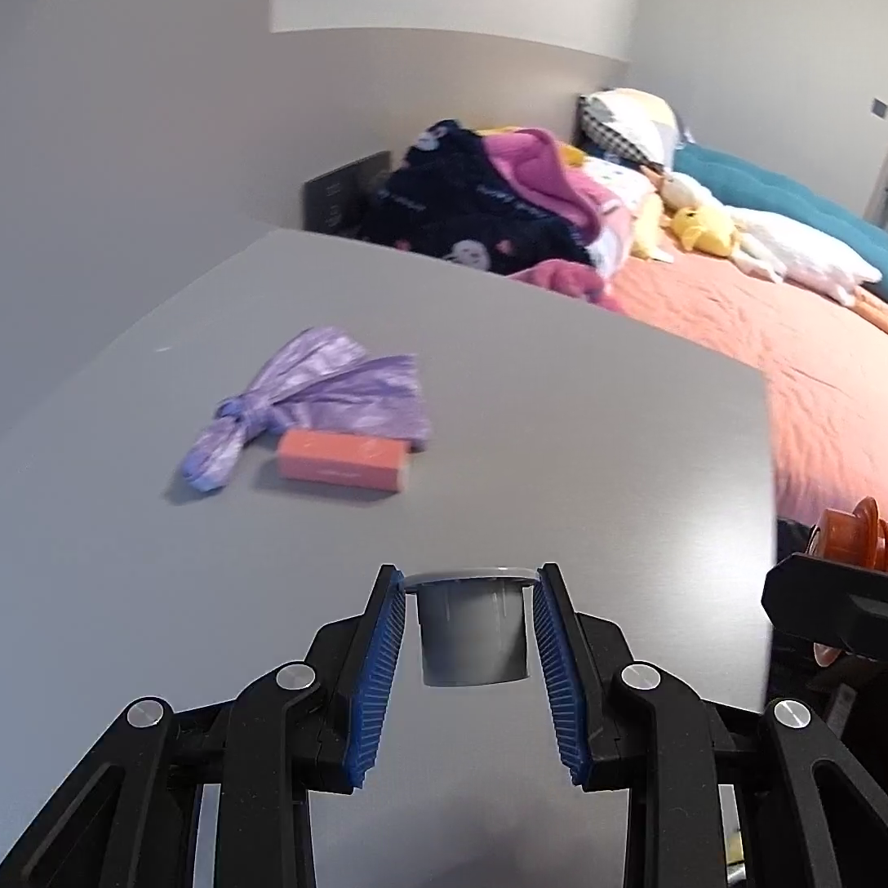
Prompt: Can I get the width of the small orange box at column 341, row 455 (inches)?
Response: 1.1 in.

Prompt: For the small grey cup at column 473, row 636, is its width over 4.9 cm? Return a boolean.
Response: False

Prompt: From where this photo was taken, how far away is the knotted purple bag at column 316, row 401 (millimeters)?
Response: 285 mm.

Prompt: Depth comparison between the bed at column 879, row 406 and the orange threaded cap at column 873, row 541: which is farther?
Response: The bed.

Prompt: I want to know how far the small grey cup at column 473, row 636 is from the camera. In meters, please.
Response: 0.105 m.

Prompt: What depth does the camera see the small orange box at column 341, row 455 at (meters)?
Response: 0.248 m.

